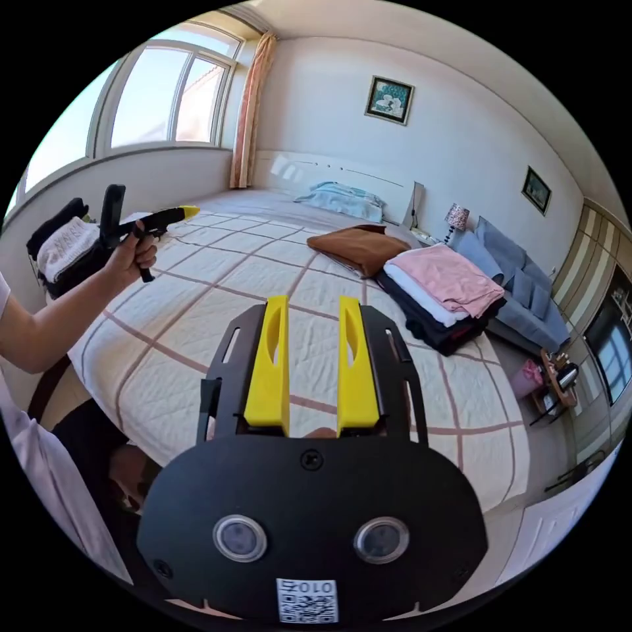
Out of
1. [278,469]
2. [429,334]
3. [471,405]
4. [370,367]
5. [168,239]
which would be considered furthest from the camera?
[168,239]

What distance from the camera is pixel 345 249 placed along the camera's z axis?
2.002 feet

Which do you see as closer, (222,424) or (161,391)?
(222,424)

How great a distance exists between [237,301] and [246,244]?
357 millimetres

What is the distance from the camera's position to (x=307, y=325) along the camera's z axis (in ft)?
1.197

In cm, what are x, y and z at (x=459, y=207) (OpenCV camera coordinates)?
(155.6, -125.3, 142.0)

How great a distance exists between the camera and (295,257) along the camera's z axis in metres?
0.598

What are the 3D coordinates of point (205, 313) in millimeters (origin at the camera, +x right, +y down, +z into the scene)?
(-224, -18, 330)

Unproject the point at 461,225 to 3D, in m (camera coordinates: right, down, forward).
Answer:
(1.606, -1.078, 1.509)

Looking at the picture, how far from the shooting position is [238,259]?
51.8 centimetres

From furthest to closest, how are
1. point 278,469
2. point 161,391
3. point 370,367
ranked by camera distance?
point 161,391, point 370,367, point 278,469

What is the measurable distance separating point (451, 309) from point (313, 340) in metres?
0.326

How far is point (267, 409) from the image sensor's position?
0.063 m

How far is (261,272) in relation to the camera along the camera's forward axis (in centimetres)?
48.2

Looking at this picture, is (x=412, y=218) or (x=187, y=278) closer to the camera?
(x=187, y=278)

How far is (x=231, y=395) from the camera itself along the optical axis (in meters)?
0.066

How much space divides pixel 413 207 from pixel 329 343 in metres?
2.176

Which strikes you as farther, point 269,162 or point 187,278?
point 269,162

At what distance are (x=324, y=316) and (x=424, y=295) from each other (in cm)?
26.2

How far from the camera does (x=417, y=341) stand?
1.345ft

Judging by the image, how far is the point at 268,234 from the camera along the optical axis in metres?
0.733

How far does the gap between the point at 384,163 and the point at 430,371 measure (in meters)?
2.239

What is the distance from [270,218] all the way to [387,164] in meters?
1.646
